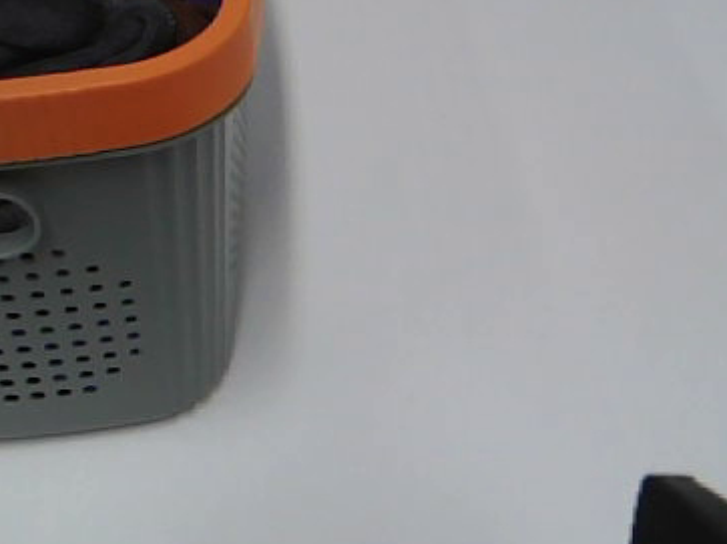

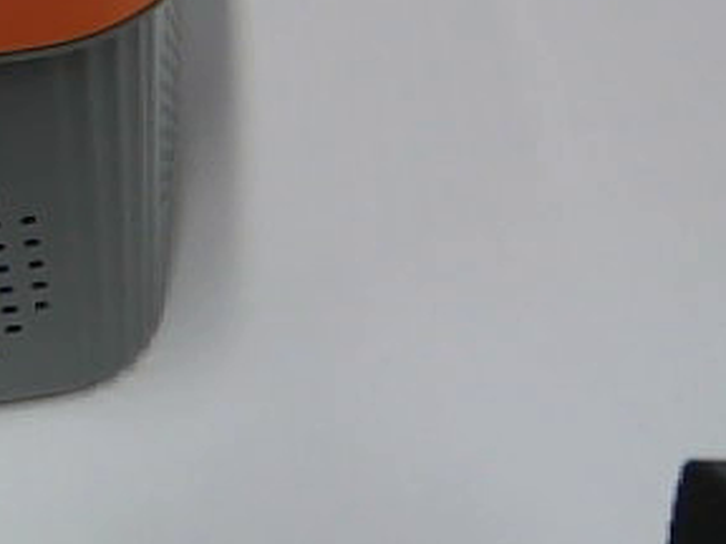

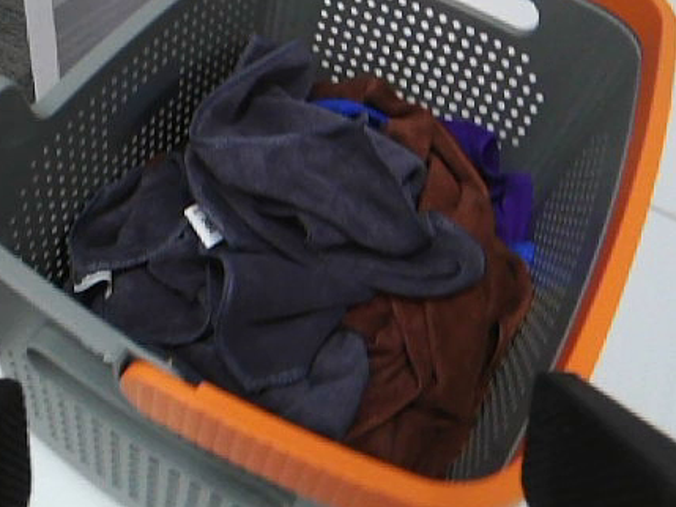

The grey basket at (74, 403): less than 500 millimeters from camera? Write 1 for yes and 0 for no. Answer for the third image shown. 1
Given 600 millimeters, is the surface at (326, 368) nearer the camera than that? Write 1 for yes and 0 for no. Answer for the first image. 1
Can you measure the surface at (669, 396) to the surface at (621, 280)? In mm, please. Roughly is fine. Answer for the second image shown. approx. 54 millimeters
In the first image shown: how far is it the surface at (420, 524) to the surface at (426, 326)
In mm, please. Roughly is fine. approx. 107 millimeters
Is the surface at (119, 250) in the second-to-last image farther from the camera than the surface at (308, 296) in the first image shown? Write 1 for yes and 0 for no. 0
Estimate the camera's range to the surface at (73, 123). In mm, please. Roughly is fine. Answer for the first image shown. approx. 283 millimeters
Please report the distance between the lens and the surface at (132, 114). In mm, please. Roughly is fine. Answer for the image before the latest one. approx. 343 millimeters
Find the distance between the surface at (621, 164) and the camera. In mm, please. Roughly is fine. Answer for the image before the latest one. approx. 529 millimeters
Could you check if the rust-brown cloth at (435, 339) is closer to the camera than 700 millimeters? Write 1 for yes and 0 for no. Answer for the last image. 1
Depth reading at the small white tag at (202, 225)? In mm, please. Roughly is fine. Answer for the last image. approx. 436 millimeters
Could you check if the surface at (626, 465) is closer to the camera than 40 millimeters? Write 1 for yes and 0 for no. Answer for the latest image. 0
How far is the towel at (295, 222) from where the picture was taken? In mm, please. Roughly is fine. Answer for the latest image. approx. 436 millimeters
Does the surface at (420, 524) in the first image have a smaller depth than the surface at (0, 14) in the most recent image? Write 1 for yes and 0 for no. 1
